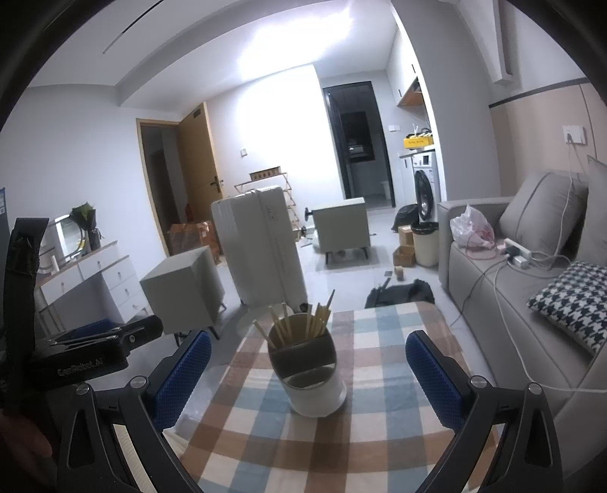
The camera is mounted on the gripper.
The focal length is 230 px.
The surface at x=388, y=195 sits 3.63 m from the camera.
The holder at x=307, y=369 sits 0.40 m from the camera.
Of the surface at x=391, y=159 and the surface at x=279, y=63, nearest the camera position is the surface at x=279, y=63.
